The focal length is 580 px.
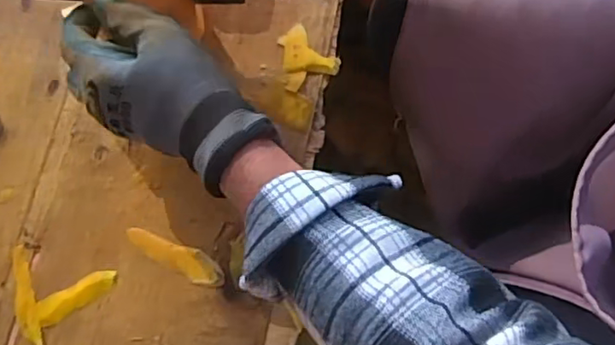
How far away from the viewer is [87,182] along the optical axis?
47.0cm

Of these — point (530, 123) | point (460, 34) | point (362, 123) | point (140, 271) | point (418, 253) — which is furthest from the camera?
point (362, 123)

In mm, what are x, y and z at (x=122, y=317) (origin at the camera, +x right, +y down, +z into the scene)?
(-137, 106, 448)

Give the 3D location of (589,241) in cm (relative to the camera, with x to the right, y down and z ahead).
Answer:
(9.1, 2.2, 18.6)

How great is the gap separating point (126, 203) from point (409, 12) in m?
0.263

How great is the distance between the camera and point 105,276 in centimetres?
45.4

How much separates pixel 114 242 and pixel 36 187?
8.1cm

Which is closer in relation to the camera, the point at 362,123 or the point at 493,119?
the point at 493,119

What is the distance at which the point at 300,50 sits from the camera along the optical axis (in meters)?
0.476

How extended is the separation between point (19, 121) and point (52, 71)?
0.050 m

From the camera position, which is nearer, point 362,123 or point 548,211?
point 548,211

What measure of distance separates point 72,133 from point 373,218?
28.2 centimetres

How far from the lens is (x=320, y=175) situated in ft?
1.100

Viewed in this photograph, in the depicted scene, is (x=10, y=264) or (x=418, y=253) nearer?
(x=418, y=253)

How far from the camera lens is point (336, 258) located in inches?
12.14

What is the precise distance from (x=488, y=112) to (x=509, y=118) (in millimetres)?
16

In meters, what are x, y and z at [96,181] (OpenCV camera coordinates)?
(-0.166, 0.006, 0.470)

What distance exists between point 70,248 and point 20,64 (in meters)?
0.168

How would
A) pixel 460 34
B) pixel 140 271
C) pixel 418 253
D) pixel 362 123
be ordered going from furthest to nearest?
pixel 362 123 > pixel 140 271 > pixel 460 34 > pixel 418 253

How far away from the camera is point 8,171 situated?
1.563ft

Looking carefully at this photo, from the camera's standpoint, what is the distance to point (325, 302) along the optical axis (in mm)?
307

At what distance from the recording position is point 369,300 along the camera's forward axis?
29.6cm

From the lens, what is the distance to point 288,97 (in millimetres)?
473
